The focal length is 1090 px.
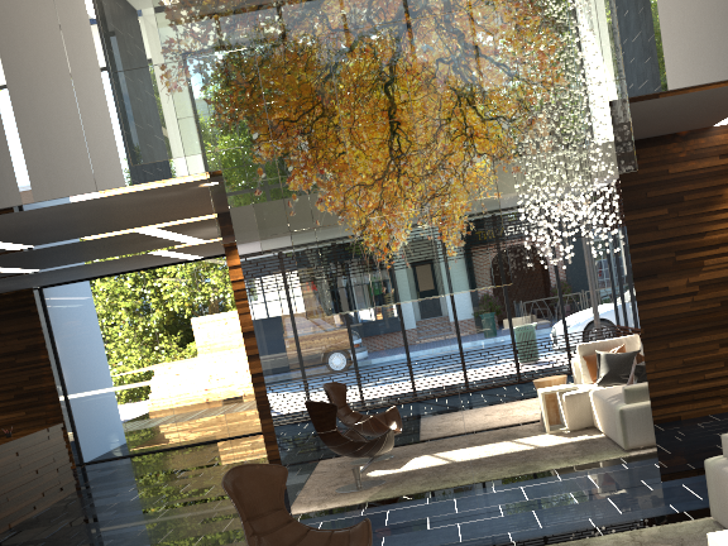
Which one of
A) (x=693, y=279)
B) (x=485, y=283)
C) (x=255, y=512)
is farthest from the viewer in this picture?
(x=693, y=279)

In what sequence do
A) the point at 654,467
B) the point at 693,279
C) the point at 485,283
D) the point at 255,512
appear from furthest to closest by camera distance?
the point at 693,279 > the point at 654,467 > the point at 485,283 > the point at 255,512

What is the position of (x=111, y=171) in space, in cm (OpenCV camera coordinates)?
(-178, -68, 825)

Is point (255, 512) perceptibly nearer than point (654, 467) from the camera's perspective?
Yes

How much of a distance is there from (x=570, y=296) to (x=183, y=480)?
22.2ft

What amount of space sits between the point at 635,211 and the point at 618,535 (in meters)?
5.00

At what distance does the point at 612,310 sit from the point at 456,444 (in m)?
1.52

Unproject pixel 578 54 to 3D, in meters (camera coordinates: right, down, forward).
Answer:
(1.35, -1.34, 7.17)

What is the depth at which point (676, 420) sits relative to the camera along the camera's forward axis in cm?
1087

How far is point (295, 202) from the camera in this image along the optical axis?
725cm

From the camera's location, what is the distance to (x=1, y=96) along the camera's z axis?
8303 millimetres

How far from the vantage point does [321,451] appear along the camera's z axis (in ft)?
26.7

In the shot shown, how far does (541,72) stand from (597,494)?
3.05m

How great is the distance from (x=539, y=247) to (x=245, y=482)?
3040 millimetres

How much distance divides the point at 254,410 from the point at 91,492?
13.2 ft

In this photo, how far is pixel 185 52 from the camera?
7.31 m

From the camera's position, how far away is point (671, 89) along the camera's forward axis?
26.4 ft

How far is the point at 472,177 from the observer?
7.19 m

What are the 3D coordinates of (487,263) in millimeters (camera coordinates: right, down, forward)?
(799, -57, 7174)

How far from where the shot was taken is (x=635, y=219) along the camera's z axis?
1092cm

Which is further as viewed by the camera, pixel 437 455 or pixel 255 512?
pixel 437 455

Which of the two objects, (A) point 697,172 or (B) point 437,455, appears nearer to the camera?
(B) point 437,455

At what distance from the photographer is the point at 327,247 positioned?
7.23 m
